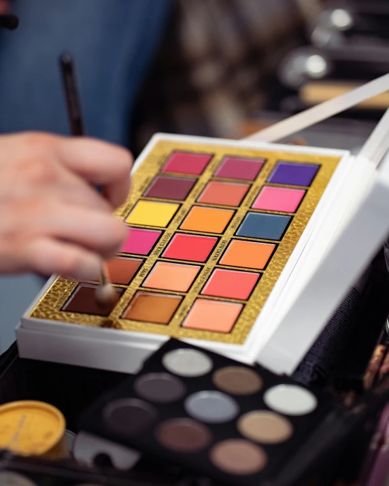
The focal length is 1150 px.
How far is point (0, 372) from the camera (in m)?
0.55
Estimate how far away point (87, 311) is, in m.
0.56
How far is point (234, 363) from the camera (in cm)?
51.2
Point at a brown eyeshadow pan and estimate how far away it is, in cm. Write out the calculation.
Location: (87, 301)
Endpoints: (64, 304), (118, 299)
Size in the image = sqrt((118 - 64)^2 + (304 - 299)^2) = 54 px
True size: about 2.6 cm
Distance from the camera = focal length * true size / size in the image = 1150 * 2.6 / 54 = 55.4 cm
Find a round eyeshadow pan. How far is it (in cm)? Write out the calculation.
Location: (238, 457)
Endpoints: (209, 453), (266, 461)
Size in the image = sqrt((266 - 209)^2 + (461 - 453)^2) = 58 px
True size: about 2.3 cm
Distance from the camera = focal length * true size / size in the image = 1150 * 2.3 / 58 = 45.6 cm
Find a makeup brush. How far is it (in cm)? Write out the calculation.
Location: (78, 130)
Endpoints: (64, 53), (109, 306)
Size in the image = sqrt((109 - 64)^2 + (306 - 53)^2) = 257 px
True size: about 13.6 cm
Distance from the camera = focal length * true size / size in the image = 1150 * 13.6 / 257 = 60.9 cm
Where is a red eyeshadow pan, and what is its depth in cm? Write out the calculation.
Location: (230, 284)
Endpoints: (204, 287), (257, 281)
Size in the image = sqrt((257 - 204)^2 + (287 - 281)^2) = 53 px
True size: about 2.6 cm
Distance from the camera = focal length * true size / size in the image = 1150 * 2.6 / 53 = 56.4 cm
